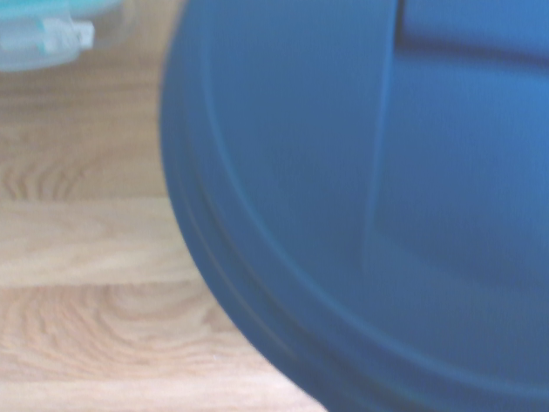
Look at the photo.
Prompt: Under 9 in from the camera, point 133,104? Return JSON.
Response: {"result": false}

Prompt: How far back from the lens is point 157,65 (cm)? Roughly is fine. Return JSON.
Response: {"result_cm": 34}

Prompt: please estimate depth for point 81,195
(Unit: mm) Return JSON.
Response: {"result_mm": 315}

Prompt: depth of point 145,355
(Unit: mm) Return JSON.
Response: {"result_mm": 288}

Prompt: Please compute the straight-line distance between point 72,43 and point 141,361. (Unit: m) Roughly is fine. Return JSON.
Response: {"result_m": 0.18}

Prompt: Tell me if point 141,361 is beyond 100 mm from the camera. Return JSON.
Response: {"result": true}

